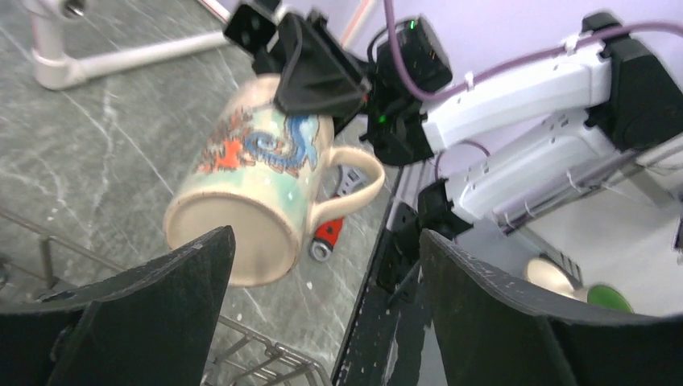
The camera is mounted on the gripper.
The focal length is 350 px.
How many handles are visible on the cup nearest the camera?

One handle is visible on the cup.

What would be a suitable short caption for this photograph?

Robot arm tilting a decorated mug

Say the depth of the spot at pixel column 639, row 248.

The camera sees the spot at pixel column 639, row 248 at a depth of 89.1 cm.

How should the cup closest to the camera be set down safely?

It should be turned upright and lowered gently onto its base so that it does not chip.

